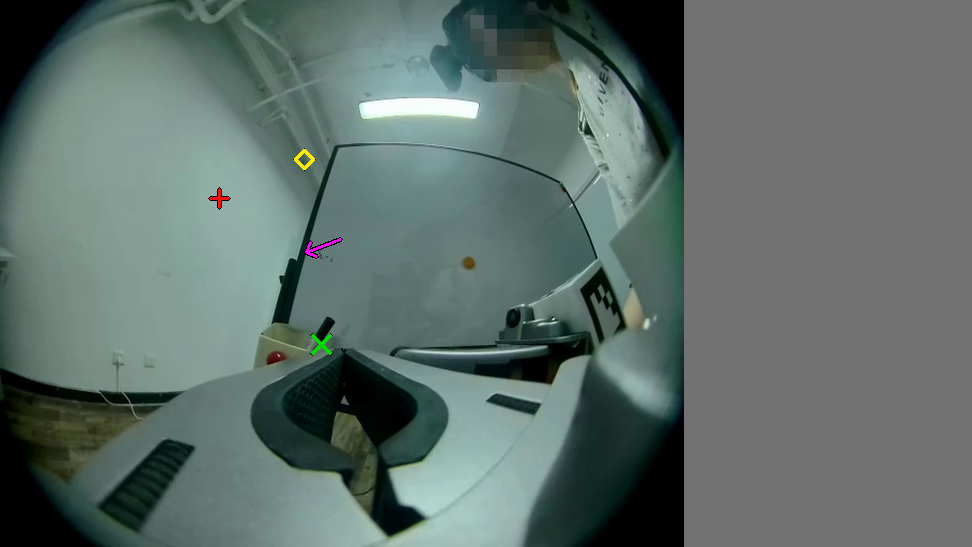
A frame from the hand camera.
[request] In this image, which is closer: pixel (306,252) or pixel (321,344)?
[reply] pixel (321,344)
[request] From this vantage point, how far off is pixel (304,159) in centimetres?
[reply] ~228.3 centimeters
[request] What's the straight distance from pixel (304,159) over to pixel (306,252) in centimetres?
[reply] ~262.9 centimeters
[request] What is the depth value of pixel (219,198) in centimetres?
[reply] ~126.6 centimeters
